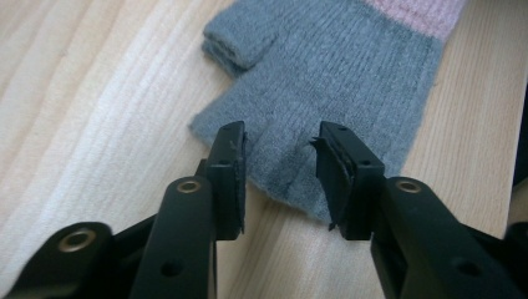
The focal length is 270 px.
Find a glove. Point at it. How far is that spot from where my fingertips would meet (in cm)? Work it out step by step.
Where the fingertips would meet: pixel (276, 137), depth: about 10.8 cm
Glove: pixel (336, 75), depth: about 13.7 cm
Forward = object depth - fingertip depth = 13.7 - 10.8 = 2.9 cm
Right of the fingertips: about 3.2 cm
Down from the fingertips: about -3.3 cm
Distance = sqrt(forward^2 + right^2 + down^2) = sqrt(2.9^2 + 3.2^2 + (-3.3)^2) = 5.4 cm
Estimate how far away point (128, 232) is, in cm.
6.7
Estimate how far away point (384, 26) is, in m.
0.151
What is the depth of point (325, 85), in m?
0.131
